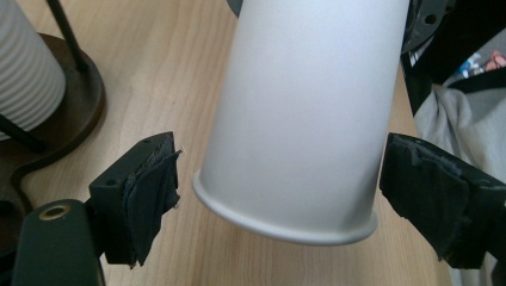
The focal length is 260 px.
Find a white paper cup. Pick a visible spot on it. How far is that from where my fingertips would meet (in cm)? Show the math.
Where the fingertips would meet: pixel (276, 147), depth ≈ 11.2 cm
White paper cup: pixel (285, 179), depth ≈ 6.6 cm
Ahead = object depth − fingertip depth = 6.6 − 11.2 = -4.6 cm
Right of the fingertips ≈ -0.1 cm
Down from the fingertips ≈ 0.7 cm
Distance = √(ahead² + right² + down²) = √((-4.6)² + (-0.1)² + 0.7²) = 4.7 cm
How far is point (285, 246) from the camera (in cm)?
17.5
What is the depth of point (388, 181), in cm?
8.6
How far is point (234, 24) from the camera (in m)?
0.254
